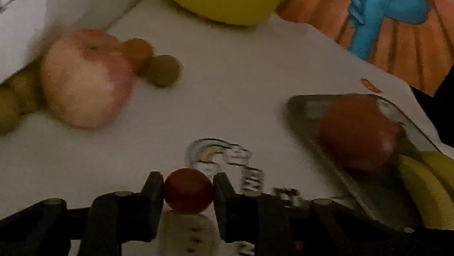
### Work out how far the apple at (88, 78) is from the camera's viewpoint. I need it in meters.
About 0.182 meters.

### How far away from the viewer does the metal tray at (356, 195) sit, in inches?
About 8.4 inches.

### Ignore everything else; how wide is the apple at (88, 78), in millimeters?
About 60 millimeters.

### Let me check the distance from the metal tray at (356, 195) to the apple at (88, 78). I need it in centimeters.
About 20.8 centimeters.

